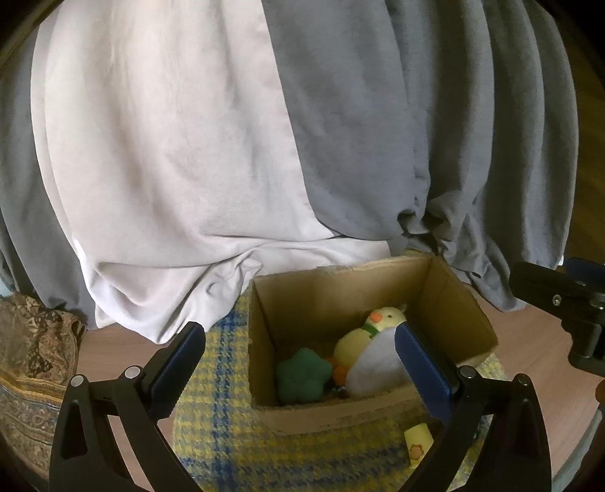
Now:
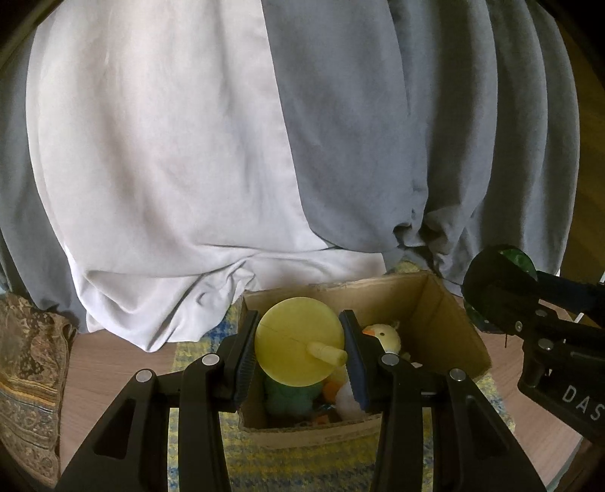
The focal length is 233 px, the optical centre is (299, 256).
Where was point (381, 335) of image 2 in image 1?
[388, 317]
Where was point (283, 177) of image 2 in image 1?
[289, 167]
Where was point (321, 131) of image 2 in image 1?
[325, 122]
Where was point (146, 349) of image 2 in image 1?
[156, 341]
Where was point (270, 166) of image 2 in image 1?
[276, 157]
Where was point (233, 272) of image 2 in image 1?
[242, 262]
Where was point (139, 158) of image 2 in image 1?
[148, 151]
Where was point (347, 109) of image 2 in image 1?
[349, 100]
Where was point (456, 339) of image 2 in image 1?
[462, 319]
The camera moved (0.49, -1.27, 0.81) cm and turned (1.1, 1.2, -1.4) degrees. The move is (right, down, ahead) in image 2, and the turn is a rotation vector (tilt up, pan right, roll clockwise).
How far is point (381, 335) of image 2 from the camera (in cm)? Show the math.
Same point in image 1: (388, 317)
Lens distortion: too large to triangulate
Depth by eye ≈ 26.7 cm
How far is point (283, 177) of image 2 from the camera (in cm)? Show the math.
Same point in image 1: (289, 167)
Lens distortion: small
Without the rotation = (289, 167) rotated by (-1.1, -1.2, 1.4) degrees = (286, 172)
Shift in y = 172 − 177 = -5 px, too small to triangulate
Depth by eye ≈ 37.3 cm
